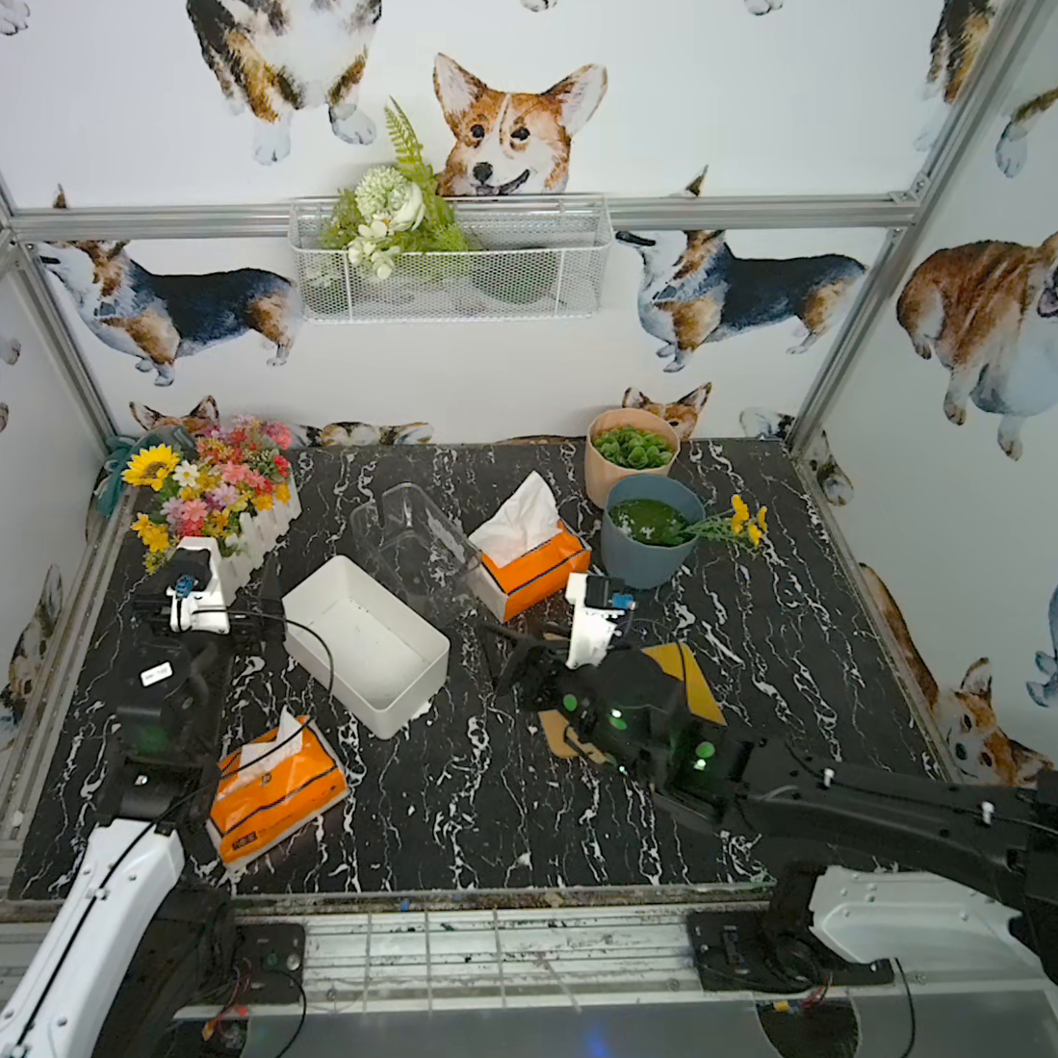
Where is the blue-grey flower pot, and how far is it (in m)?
(651, 525), 1.037 m
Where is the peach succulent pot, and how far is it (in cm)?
(619, 444), 106.8 cm
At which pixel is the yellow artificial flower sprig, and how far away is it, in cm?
(743, 524), 93.4 cm
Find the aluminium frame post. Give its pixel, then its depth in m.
(841, 376), 1.139 m
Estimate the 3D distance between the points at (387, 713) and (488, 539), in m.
0.295
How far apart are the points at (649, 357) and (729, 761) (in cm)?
71.9
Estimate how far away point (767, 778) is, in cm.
56.4
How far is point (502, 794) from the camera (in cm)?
86.9
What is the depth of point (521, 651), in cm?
67.9
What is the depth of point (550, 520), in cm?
99.7
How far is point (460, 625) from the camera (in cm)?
101.9
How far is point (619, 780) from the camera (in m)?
0.878
